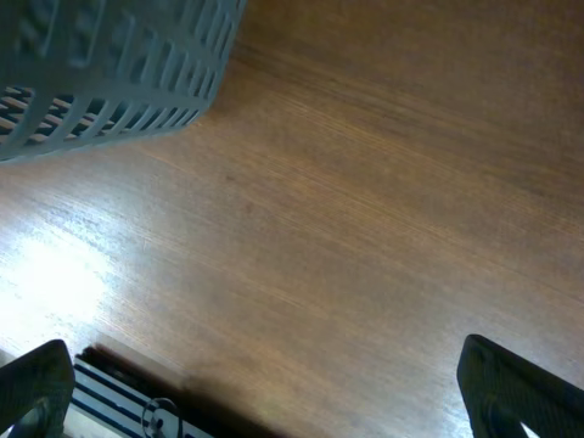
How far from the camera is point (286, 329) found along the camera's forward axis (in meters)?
0.367

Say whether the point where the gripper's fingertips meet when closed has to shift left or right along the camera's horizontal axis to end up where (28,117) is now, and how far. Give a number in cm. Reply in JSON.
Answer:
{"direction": "left", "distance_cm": 8.2}

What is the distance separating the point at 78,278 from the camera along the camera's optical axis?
1.296 ft

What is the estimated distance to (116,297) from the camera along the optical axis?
39.2 centimetres

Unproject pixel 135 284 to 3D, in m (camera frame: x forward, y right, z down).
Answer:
(0.385, -0.156, 0.065)

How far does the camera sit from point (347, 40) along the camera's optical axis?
321 millimetres

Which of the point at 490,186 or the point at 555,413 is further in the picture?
the point at 490,186

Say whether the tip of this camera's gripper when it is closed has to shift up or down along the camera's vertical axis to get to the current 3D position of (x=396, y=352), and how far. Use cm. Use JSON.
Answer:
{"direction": "down", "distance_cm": 8.4}

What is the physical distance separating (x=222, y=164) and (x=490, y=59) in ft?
0.757

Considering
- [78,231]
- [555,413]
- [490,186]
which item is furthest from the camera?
[78,231]

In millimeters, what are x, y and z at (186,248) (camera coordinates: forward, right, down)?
(371, -100, 28)

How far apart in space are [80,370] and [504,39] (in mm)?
485

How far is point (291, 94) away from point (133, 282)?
237 millimetres

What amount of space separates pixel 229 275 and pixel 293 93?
0.174 metres

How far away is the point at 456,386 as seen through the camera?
0.350 m

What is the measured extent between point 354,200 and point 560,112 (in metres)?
0.165

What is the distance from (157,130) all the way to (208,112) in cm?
10.1

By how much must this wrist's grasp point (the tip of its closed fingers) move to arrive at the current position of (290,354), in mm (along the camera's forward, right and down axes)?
(276, 4, 93)

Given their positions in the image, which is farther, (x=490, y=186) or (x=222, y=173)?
(x=222, y=173)

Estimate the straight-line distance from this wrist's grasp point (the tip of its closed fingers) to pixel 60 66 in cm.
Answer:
11.6

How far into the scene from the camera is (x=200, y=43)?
0.236 m

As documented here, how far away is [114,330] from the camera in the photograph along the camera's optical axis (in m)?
0.398

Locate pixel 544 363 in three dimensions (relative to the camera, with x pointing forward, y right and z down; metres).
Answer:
(0.335, 0.208, 0.119)

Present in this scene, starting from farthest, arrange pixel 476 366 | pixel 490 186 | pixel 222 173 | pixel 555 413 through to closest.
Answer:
pixel 222 173
pixel 490 186
pixel 476 366
pixel 555 413

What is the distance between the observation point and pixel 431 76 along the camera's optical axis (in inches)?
12.43

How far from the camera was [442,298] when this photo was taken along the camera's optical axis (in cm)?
34.1
